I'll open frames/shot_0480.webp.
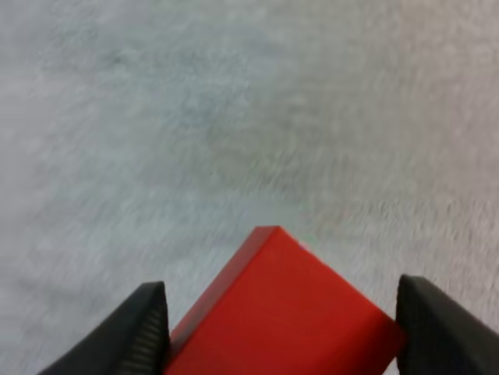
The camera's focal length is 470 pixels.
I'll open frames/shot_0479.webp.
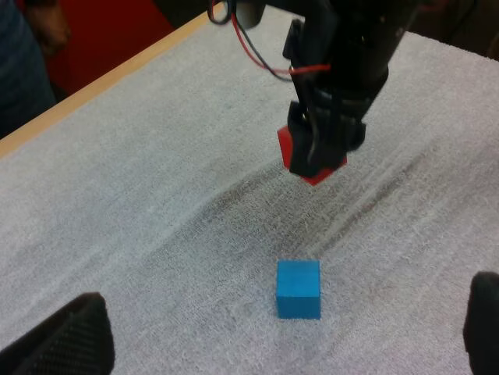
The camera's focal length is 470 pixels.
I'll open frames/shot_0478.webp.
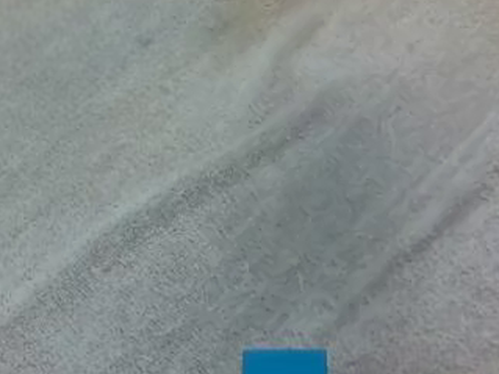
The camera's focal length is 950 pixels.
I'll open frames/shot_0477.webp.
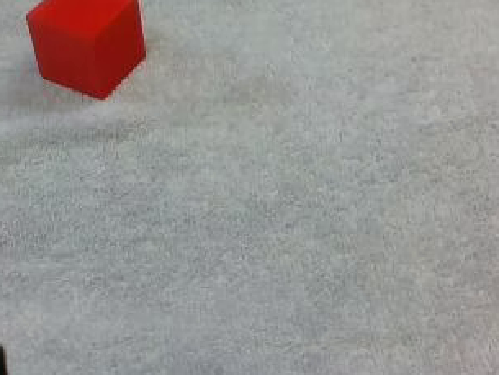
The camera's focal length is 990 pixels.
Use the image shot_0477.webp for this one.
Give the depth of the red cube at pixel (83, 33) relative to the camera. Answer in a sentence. Its depth is about 46.4 cm.
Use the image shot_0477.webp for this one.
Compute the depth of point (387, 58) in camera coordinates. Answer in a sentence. The depth is 50.0 cm.
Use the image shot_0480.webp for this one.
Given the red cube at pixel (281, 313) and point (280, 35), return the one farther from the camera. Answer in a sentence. Point (280, 35) is farther.
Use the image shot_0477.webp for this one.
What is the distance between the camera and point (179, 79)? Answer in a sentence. The depth is 49.5 cm.
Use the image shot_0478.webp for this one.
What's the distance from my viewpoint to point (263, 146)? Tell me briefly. Looks like 59.1 cm.
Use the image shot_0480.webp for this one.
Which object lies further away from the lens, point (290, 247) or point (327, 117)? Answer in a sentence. Point (327, 117) sits farther back.
